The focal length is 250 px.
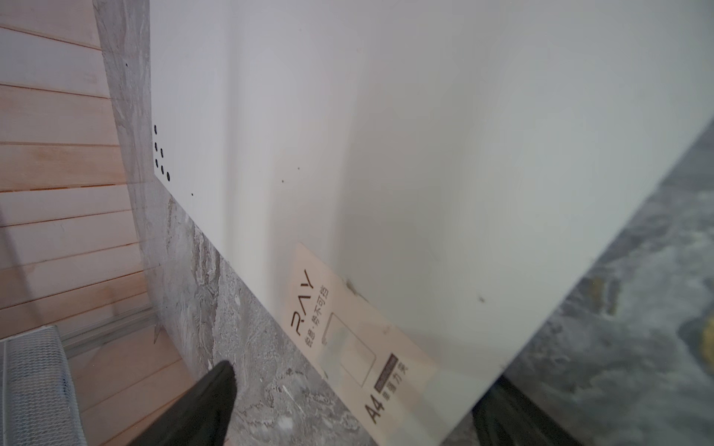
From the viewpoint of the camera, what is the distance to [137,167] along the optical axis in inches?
14.50

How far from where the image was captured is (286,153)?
0.414 ft

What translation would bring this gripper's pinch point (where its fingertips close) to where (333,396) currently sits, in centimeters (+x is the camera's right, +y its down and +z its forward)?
(-1.0, 5.4, 7.4)

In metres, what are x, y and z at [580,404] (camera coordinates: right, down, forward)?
(0.074, 0.052, 0.080)

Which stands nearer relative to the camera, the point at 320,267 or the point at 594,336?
the point at 594,336

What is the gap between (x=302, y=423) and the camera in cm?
20.4

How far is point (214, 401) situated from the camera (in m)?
0.079

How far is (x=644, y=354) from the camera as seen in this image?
0.223 feet

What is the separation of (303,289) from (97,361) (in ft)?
2.035

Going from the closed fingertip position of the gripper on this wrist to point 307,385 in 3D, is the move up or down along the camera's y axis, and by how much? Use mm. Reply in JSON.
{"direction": "down", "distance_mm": 58}

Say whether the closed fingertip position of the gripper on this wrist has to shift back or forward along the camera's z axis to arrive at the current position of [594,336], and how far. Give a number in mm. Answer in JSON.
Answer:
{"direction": "back", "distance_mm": 20}

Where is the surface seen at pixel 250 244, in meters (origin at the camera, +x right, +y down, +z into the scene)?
(-0.067, 0.010, 0.168)

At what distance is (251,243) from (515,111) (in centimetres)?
15.4

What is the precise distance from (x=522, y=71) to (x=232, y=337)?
0.301 metres

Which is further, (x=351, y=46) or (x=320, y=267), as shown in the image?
(x=320, y=267)

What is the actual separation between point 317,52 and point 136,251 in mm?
618

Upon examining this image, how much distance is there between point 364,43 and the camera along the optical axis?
8.9 centimetres

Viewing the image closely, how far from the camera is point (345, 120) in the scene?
0.328ft

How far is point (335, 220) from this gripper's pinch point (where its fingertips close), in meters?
0.058

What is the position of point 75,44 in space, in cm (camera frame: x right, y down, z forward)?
(-40.3, -25.5, 36.6)

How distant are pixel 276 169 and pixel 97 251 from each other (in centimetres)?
56.7

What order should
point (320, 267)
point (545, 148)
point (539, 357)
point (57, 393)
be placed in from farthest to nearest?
1. point (57, 393)
2. point (320, 267)
3. point (539, 357)
4. point (545, 148)

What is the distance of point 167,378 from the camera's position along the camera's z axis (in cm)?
48.5

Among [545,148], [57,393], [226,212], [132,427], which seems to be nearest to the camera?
[545,148]

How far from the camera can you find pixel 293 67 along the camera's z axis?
113mm

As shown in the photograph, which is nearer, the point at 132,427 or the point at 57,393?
the point at 57,393

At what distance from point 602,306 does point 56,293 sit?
731 mm
